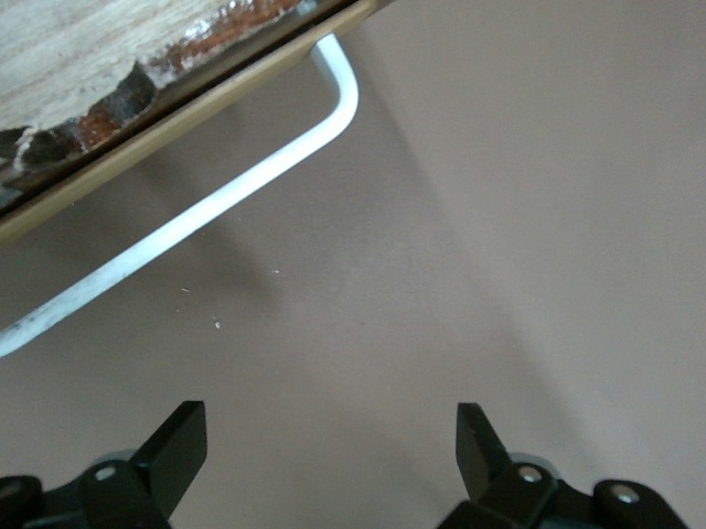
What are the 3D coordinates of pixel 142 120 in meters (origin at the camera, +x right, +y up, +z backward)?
(-0.061, 0.042, -0.121)

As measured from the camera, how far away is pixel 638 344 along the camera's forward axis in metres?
0.399

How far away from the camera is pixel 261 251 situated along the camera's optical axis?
300 millimetres

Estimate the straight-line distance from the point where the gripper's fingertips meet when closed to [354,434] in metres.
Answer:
0.181

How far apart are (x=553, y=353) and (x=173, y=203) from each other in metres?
0.330

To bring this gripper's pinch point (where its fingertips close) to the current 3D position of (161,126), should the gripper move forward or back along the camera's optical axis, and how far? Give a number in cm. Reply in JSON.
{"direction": "back", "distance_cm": 3.6}

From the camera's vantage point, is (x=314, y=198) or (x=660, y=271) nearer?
(x=314, y=198)

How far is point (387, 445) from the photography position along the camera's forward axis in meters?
0.341

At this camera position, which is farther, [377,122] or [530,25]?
[530,25]

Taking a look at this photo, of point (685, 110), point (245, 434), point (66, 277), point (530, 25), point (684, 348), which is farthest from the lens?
point (684, 348)

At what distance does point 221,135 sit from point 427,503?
0.331 meters

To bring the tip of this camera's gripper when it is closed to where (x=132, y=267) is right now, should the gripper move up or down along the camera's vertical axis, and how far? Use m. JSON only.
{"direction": "up", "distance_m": 0.063}

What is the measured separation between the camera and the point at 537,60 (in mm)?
340

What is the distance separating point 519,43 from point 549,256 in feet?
0.569

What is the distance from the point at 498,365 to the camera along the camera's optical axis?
1.184ft

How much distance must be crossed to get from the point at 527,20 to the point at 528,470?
1.137 ft

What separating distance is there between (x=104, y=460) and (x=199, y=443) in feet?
0.627

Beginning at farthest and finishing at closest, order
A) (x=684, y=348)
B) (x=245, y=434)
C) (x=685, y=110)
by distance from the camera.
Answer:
(x=684, y=348) > (x=685, y=110) > (x=245, y=434)

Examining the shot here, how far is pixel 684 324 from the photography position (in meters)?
0.412

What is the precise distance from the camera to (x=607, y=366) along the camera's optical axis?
392 mm

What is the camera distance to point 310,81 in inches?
11.65

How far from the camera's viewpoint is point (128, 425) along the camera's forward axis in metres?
0.288

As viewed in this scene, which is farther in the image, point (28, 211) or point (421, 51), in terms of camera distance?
point (421, 51)

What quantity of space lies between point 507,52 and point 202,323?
30.8cm

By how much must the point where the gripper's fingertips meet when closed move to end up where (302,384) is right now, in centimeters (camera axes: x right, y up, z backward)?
(-3.0, -2.3, -15.3)

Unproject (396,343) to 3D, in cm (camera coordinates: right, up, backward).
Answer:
(3.1, -5.8, -33.4)

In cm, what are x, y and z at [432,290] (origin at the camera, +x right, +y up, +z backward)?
(6.0, -1.7, -33.8)
